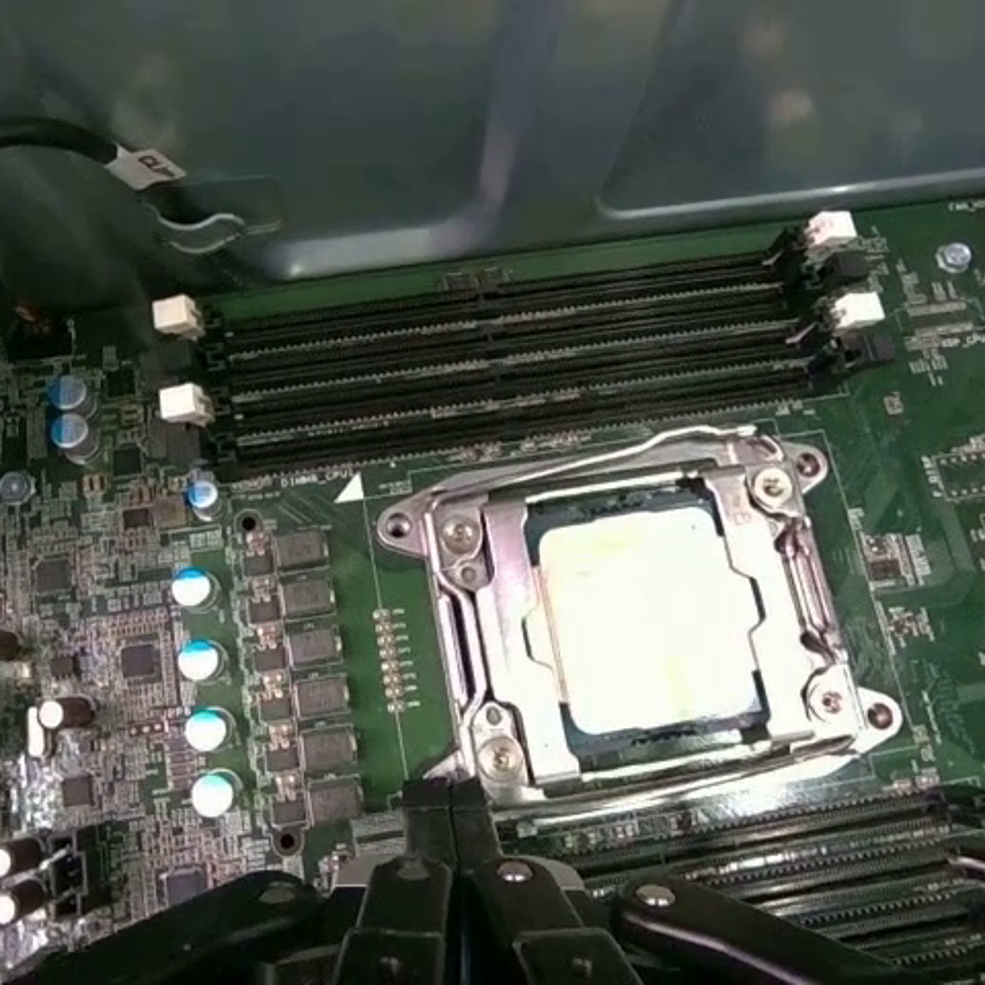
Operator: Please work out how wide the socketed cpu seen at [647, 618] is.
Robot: 4.4 cm
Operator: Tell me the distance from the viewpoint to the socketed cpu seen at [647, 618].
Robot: 16.7 cm
